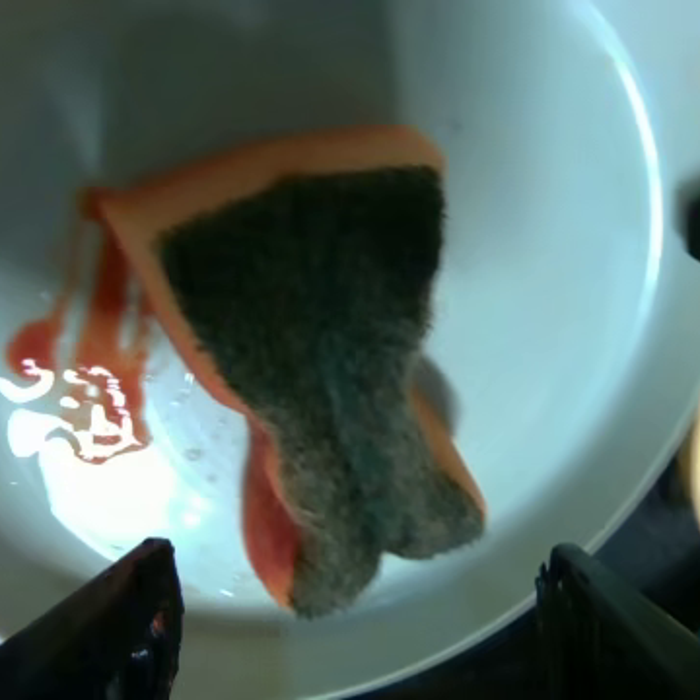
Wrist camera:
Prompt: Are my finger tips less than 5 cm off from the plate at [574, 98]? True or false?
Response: False.

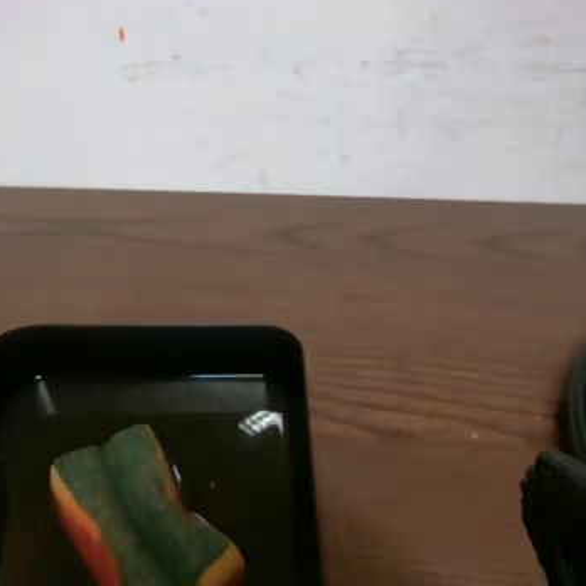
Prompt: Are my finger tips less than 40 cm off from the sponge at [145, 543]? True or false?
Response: True.

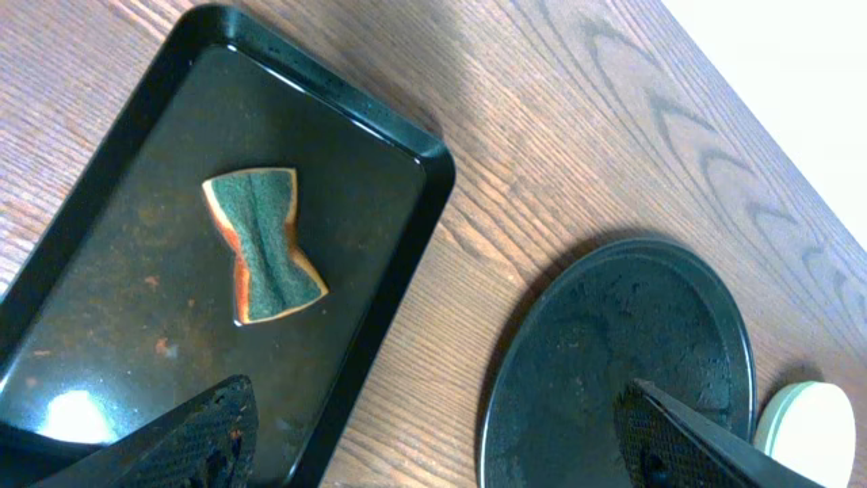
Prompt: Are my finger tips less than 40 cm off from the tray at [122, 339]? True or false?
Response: True.

